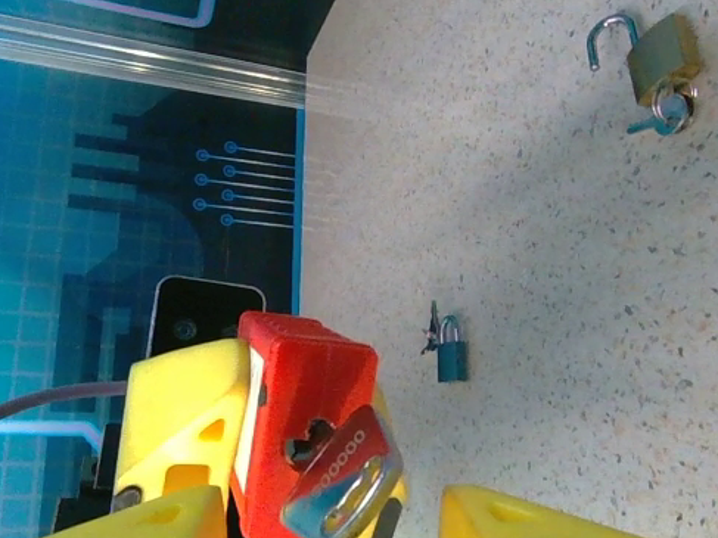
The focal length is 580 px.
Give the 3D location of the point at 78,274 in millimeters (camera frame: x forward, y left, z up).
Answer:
(722, 361, -7)

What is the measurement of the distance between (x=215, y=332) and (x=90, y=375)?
1.878 ft

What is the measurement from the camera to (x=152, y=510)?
0.255 ft

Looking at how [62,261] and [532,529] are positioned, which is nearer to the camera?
[532,529]

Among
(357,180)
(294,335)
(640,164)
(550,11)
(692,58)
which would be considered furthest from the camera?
(357,180)

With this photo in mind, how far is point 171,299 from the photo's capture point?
212 mm

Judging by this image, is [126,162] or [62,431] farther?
[126,162]

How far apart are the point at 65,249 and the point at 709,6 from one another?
0.714 meters

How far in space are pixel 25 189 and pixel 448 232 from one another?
595mm

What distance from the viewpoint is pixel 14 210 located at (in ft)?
2.332

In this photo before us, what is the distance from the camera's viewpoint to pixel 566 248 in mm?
283

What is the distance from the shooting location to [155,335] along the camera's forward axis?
206 mm

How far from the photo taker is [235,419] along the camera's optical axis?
0.391 ft

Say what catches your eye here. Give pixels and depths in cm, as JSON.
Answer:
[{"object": "inserted key", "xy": [350, 485], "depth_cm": 8.6}]

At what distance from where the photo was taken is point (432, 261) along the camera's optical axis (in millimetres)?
411

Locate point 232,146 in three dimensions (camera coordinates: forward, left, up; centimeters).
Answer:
(84.0, 18.5, 17.7)

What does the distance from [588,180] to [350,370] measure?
0.684 feet

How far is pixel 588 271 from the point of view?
0.268 meters
